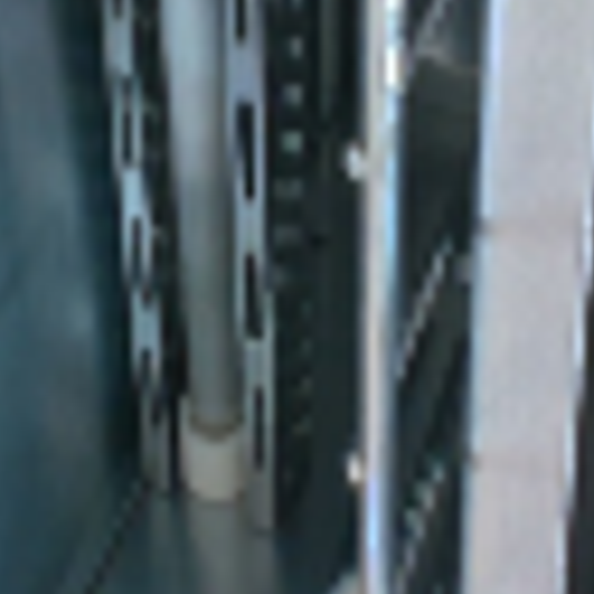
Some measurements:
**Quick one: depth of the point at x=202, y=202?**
22.1 cm

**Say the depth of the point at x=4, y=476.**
20.2 cm

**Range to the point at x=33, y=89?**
19.5 cm

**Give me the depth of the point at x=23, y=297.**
20.1 cm

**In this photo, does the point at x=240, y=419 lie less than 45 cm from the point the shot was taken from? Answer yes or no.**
yes

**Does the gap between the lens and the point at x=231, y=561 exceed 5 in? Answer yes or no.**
yes

